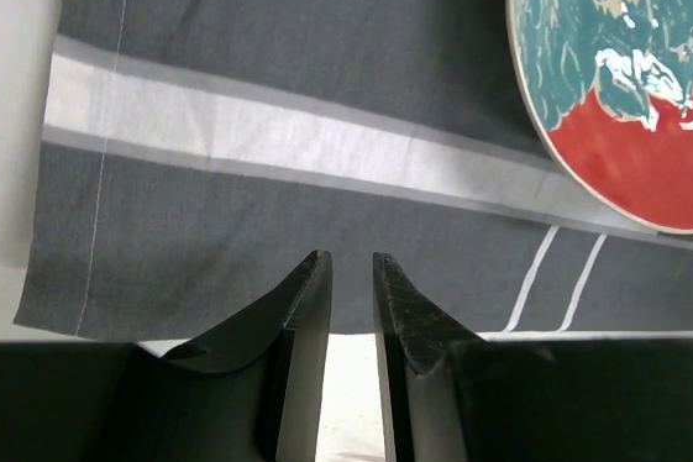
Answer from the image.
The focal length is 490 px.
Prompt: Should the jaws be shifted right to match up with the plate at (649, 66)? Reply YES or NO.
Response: YES

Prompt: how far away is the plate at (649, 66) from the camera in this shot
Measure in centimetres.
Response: 24.4 cm

